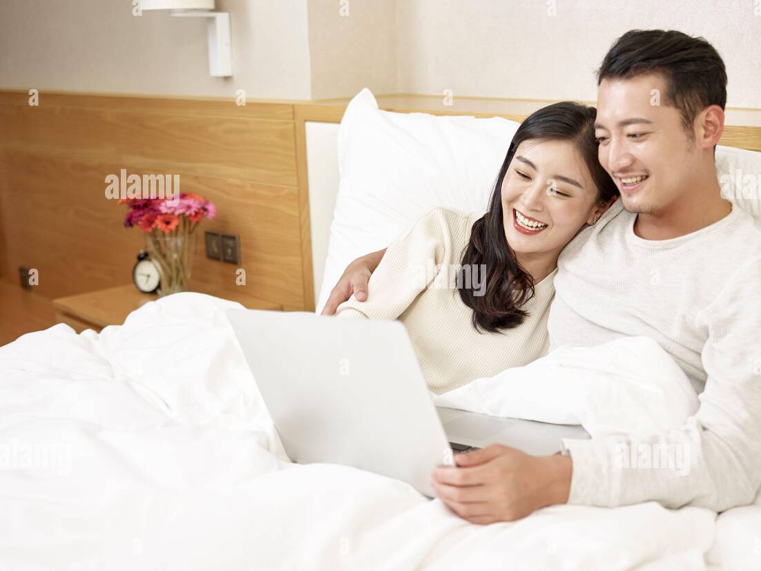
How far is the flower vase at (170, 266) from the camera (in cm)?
238.1
